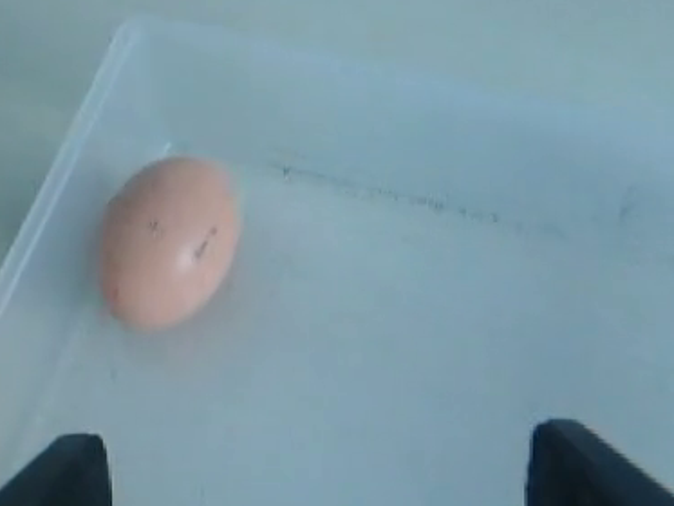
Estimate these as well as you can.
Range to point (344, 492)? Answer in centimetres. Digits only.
28
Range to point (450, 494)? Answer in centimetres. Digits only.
28
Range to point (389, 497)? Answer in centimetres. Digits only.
28
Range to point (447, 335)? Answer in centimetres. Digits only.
30
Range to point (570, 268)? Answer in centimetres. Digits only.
31
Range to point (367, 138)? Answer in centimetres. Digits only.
33
